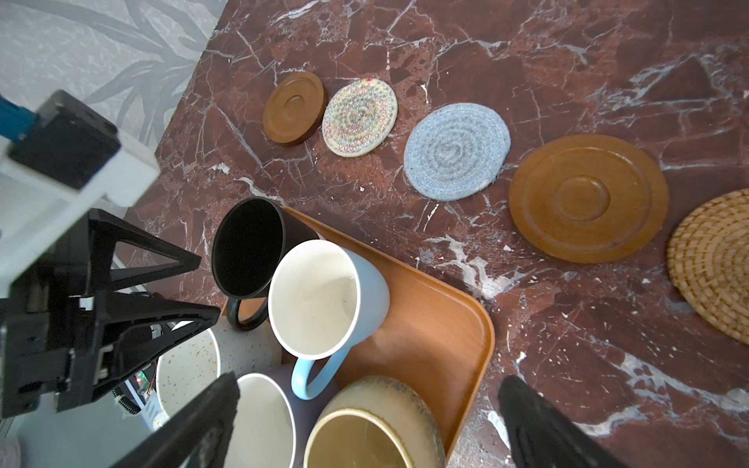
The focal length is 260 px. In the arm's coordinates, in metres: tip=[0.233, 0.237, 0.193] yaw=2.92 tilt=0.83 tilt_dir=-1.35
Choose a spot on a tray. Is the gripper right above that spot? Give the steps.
Tray: at (442, 324)
Where the gripper would land: (440, 338)
Error right in the image: about 0.003 m
Error up in the image: about 0.013 m
Image right, in the arm's axes = (cos(yaw), sin(yaw)) = (cos(2.92), sin(2.92)) = (-0.976, 0.220)
Image up, in the arm's axes = (-sin(yaw), cos(yaw)) = (-0.220, -0.976)
Move = error right * image right + error up * image up = 0.003 * (-0.976, 0.220) + 0.013 * (-0.220, -0.976) = (-0.006, -0.012) m
New position = tip + move = (0.233, 0.237) + (-0.006, -0.012) = (0.227, 0.225) m
Distance to move = sqrt((-0.006)^2 + (-0.012)^2) = 0.013 m
Lined up (within 0.02 m)? 0.013 < 0.02, so yes
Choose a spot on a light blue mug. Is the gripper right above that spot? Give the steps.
Light blue mug: at (321, 299)
Where the gripper would land: (440, 338)
Error right in the image: about -0.100 m
Error up in the image: about 0.034 m
Image right, in the arm's axes = (cos(yaw), sin(yaw)) = (cos(2.92), sin(2.92)) = (-0.976, 0.220)
Image up, in the arm's axes = (-sin(yaw), cos(yaw)) = (-0.220, -0.976)
Move = error right * image right + error up * image up = -0.100 * (-0.976, 0.220) + 0.034 * (-0.220, -0.976) = (0.090, -0.055) m
New position = tip + move = (0.233, 0.237) + (0.090, -0.055) = (0.323, 0.182) m
Distance to move = sqrt(0.090^2 + (-0.055)^2) = 0.105 m
Lined up (within 0.02 m)? 0.105 >= 0.02, so no
